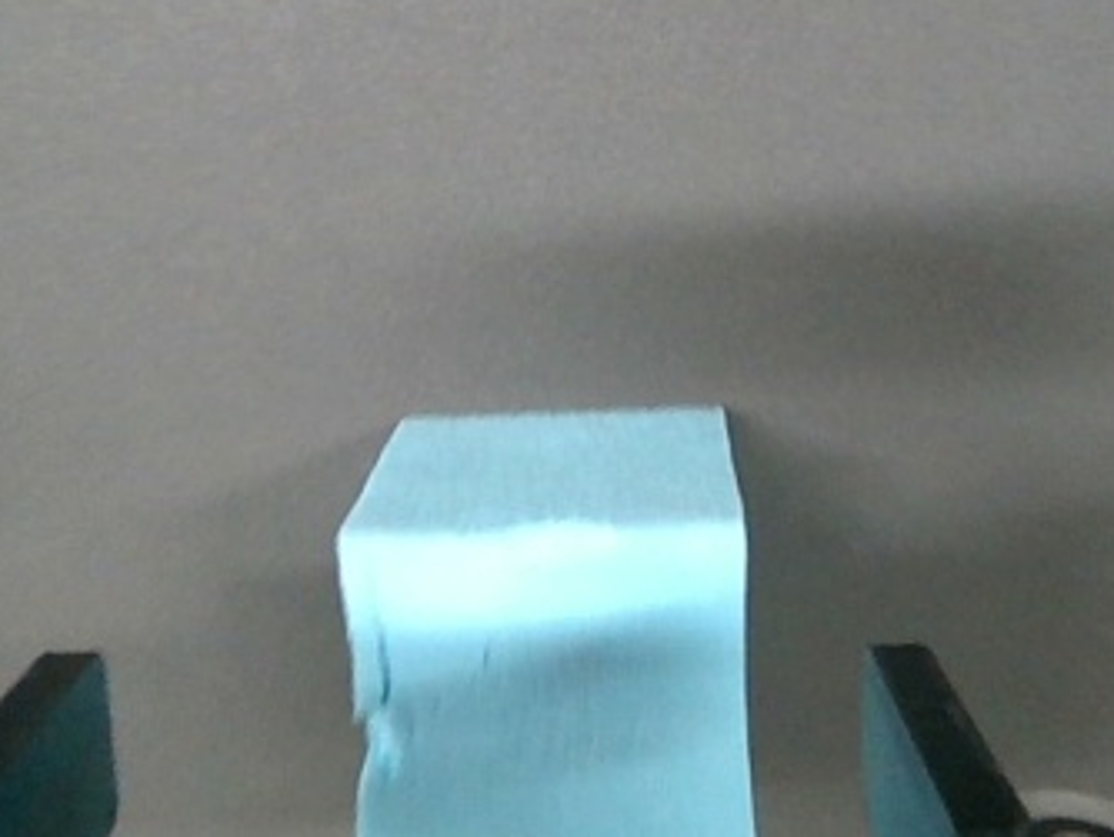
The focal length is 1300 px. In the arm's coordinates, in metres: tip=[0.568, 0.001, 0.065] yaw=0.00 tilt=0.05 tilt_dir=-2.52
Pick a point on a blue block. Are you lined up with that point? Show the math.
Blue block: pixel (555, 671)
Spot straight below the gripper: (496, 716)
Offset right in the image: about 0.008 m
Offset up in the image: about 0.007 m
Image right, in the arm's axes = (cos(yaw), sin(yaw)) = (cos(0.00), sin(0.00)) = (1.000, 0.000)
Image up, in the arm's axes = (-sin(yaw), cos(yaw)) = (0.000, 1.000)
Move = offset right * image right + offset up * image up = 0.008 * (1.000, 0.000) + 0.007 * (0.000, 1.000) = (0.008, 0.007) m
New position = tip + move = (0.568, 0.001) + (0.008, 0.007) = (0.576, 0.008) m
Distance to move = sqrt(0.008^2 + 0.007^2) = 0.011 m
Lined up (within 0.02 m)? 0.011 < 0.02, so yes
